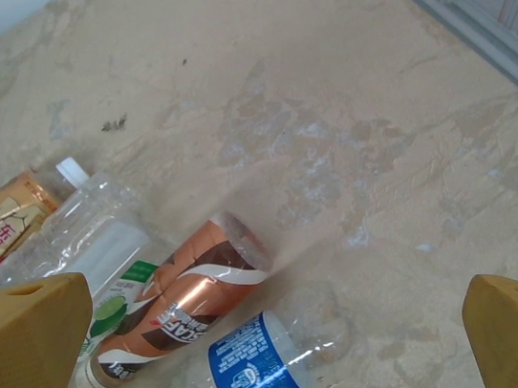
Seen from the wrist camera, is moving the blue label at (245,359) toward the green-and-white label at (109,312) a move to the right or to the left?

left

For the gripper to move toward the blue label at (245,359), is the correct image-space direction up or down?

down

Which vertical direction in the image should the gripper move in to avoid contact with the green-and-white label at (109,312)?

up

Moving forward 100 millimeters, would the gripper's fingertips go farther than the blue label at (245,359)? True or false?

true

